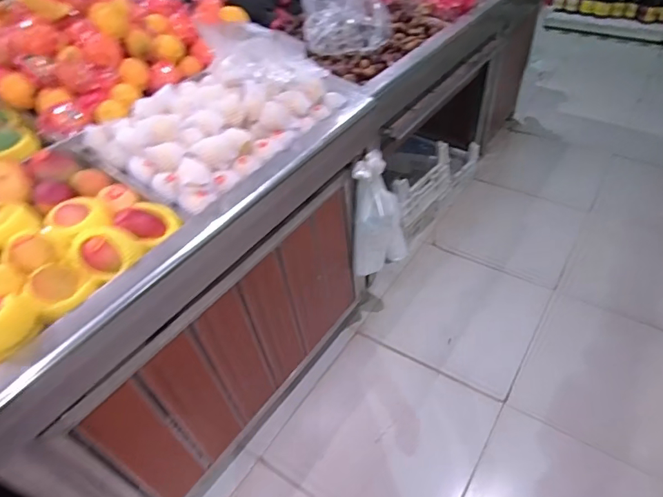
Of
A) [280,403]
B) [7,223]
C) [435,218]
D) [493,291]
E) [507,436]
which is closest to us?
[7,223]

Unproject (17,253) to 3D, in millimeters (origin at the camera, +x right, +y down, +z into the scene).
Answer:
(-578, 13, 856)

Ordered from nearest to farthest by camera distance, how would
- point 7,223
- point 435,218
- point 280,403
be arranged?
point 7,223 → point 280,403 → point 435,218

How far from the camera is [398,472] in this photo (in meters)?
1.305

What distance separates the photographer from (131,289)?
83.7cm

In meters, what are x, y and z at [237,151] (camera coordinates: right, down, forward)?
(-0.212, -0.216, 1.050)

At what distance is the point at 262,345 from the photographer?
124.9 cm

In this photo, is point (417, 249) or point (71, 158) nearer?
point (71, 158)

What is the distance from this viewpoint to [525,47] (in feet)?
7.650

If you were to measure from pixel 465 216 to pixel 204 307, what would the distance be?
1.498 meters

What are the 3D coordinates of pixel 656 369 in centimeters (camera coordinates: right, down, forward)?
(108.0, 40.2, 141.0)

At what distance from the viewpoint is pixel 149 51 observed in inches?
51.01

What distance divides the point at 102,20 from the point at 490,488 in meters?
1.673

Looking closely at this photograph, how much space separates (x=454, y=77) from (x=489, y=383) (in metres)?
1.151

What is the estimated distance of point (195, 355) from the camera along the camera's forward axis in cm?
105.8

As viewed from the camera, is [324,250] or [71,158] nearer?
[71,158]

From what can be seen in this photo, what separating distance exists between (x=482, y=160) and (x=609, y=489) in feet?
5.596

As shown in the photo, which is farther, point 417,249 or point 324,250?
point 417,249

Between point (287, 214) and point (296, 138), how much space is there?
7.34 inches

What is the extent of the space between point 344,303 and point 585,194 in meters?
1.425

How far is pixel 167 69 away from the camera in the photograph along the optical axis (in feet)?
4.343

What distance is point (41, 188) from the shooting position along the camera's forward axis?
0.981 meters

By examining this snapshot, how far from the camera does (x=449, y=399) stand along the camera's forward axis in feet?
4.743
